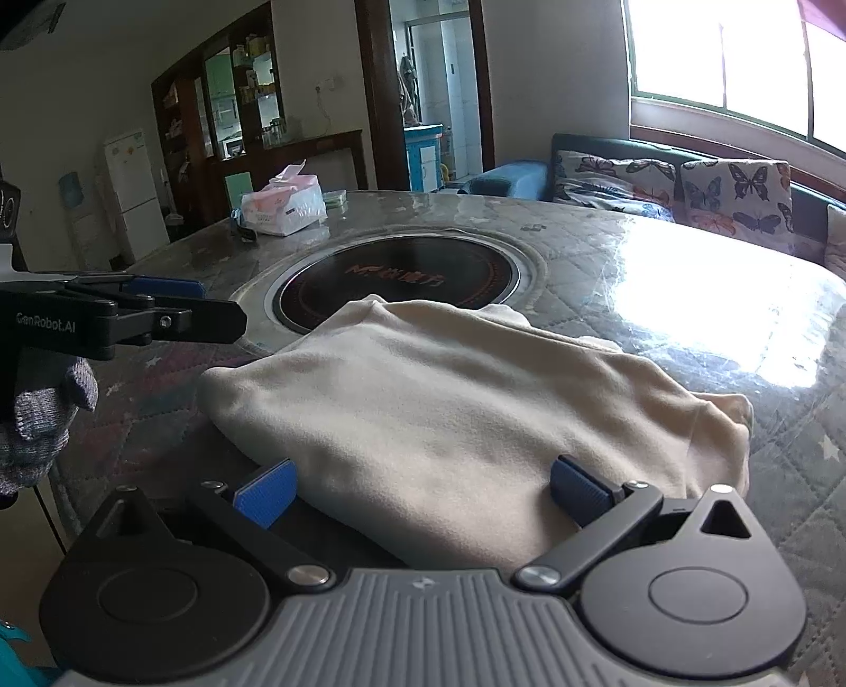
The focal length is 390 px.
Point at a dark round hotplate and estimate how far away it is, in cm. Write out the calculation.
Pixel: (459, 270)
Edges: (276, 294), (512, 262)
Span in the image = √((512 - 276)² + (294 - 262)²) = 238 px
Real span ≈ 24.2 cm
Distance from the camera = focal length · real span / span in the image = 390 · 24.2 / 238 = 39.7 cm
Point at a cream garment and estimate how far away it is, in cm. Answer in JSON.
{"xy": [424, 420], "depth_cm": 18.0}
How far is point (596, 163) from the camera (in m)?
1.57
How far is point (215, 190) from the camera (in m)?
3.31
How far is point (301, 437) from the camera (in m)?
0.17
